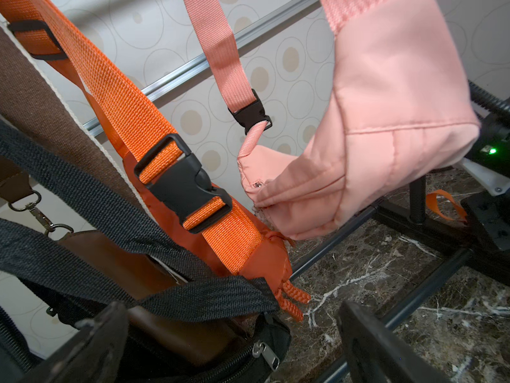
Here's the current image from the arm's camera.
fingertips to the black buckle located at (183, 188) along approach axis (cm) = 6.4
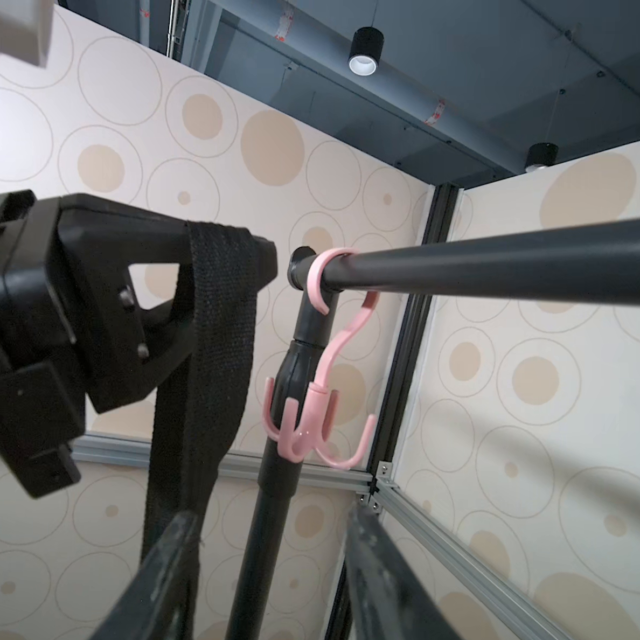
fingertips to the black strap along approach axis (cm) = 6.3
